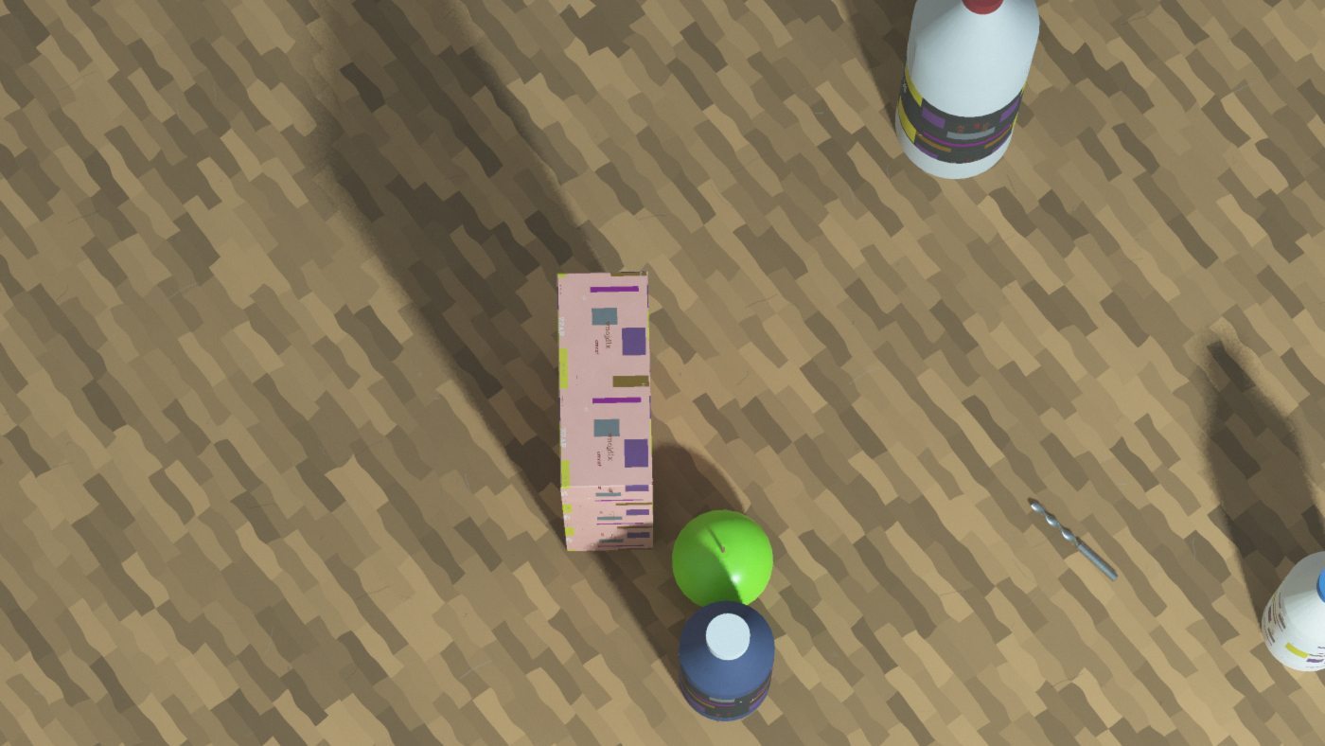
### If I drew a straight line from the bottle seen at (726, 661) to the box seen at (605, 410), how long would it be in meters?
0.19 m.

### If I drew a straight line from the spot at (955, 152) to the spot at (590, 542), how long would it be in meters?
0.39 m.

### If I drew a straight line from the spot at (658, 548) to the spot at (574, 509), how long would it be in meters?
0.16 m.

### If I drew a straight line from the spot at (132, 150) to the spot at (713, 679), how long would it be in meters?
0.61 m.

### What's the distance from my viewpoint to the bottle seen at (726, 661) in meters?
2.98 m.

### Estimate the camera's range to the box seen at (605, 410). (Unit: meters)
2.95 m.

